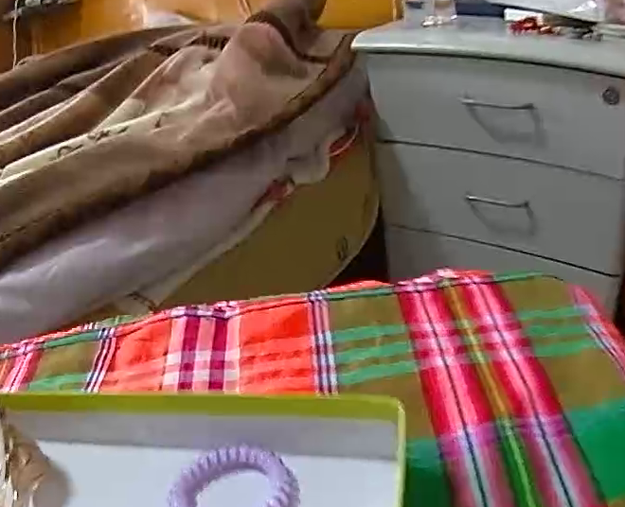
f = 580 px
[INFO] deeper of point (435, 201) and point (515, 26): point (435, 201)
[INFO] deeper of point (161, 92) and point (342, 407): point (161, 92)
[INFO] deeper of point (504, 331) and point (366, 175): point (366, 175)
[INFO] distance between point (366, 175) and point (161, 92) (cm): 41
